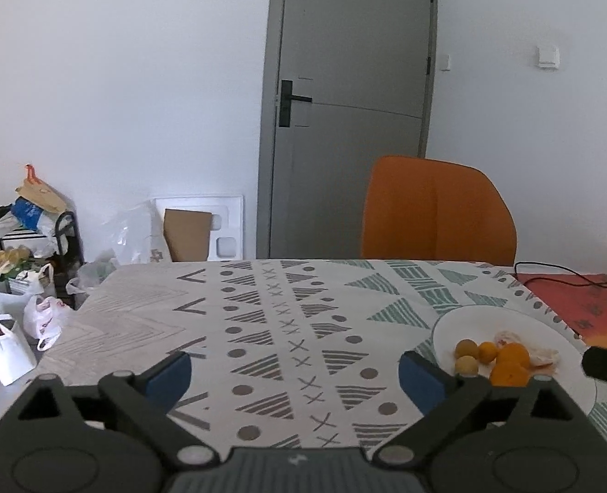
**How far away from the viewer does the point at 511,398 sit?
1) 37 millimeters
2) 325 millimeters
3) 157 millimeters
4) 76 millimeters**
4)

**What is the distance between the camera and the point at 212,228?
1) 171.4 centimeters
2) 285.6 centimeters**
1)

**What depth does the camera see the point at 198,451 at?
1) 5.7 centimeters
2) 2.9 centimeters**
1)

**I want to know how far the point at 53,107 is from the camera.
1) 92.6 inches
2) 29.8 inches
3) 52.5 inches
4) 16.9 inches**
3)

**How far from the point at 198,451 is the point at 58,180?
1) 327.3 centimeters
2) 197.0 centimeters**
2)

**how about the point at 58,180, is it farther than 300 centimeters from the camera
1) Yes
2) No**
2)

